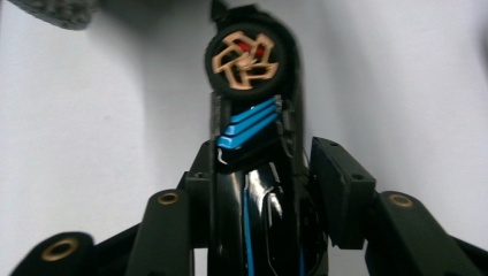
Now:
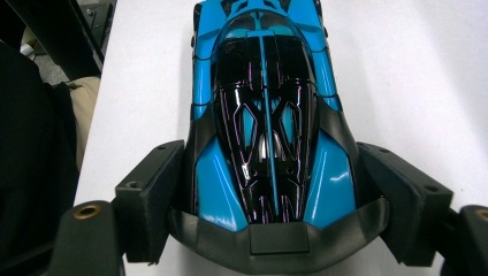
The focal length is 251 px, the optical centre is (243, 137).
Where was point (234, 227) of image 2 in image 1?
out of view
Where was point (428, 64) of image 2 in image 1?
[330, 117]
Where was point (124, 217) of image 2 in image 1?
on the gripper
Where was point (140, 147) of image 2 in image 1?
[37, 232]
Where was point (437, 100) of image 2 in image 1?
hidden
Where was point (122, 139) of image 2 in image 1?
[16, 224]
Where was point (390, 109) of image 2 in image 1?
hidden
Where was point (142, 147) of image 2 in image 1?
[38, 232]
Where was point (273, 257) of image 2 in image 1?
out of view
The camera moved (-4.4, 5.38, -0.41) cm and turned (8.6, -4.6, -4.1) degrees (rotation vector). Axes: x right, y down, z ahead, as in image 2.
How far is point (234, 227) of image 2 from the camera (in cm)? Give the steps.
Match in image 1: out of view, so can't triangulate
Depth ≈ 7.2 cm
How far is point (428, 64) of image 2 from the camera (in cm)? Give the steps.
Match in image 1: (330, 117)
Lens distortion: small
With the camera's turn undone = (330, 117) rotated by (-8.6, 4.6, 4.1) degrees = (353, 162)
Parallax in y = 162 − 64 = 98 px
Pixels from centre = 162 − 137 = 25 px
Depth = (focal length × move down − pixels from centre × move ahead) / parallax = (251 × 5.38 − 25 × (-0.41)) / 98 = (1350.38 − (-10.25)) / 98 = 1360.63 / 98 = 13.9 cm
